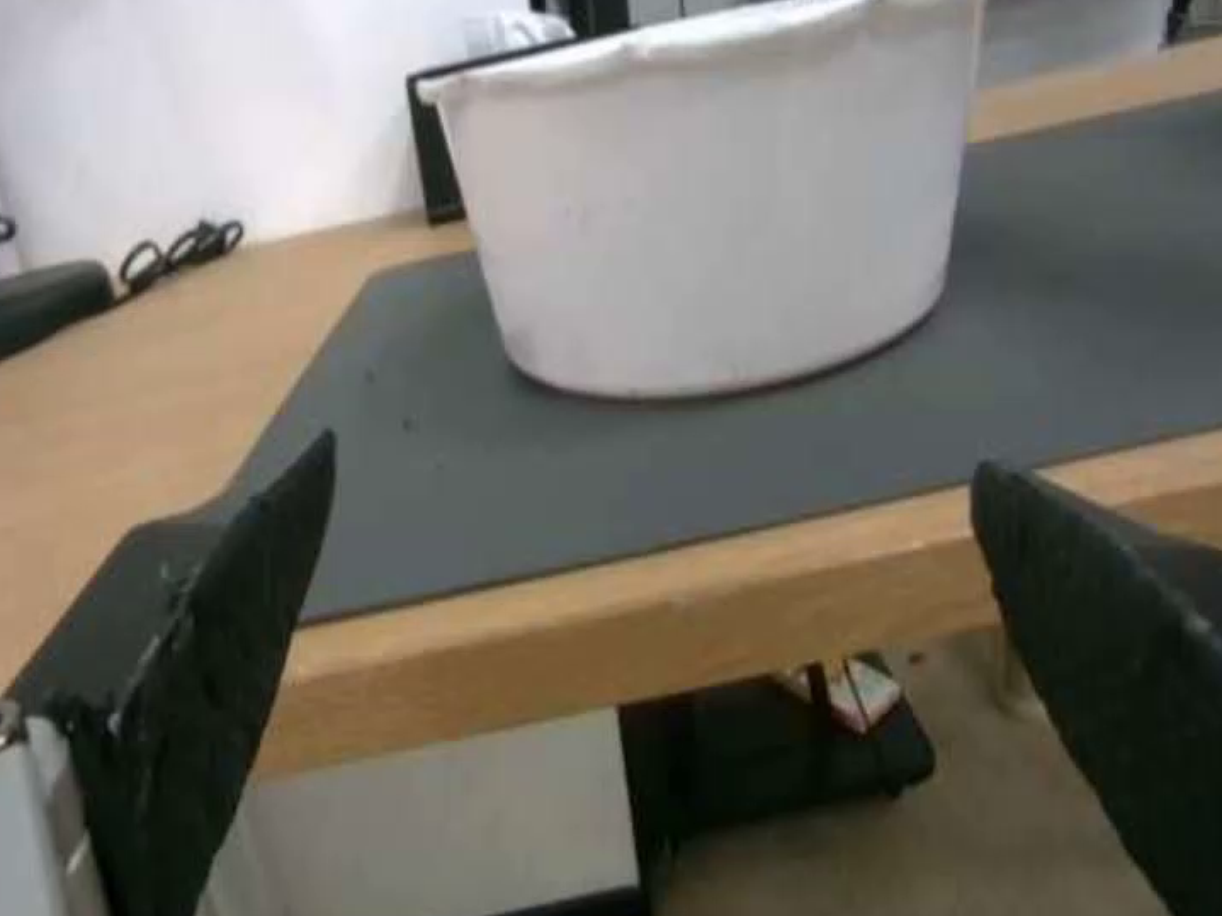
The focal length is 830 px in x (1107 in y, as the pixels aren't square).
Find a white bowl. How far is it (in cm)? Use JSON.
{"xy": [707, 199], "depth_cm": 26.8}
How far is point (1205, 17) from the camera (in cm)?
192.8
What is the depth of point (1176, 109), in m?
0.572
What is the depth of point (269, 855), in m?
1.083
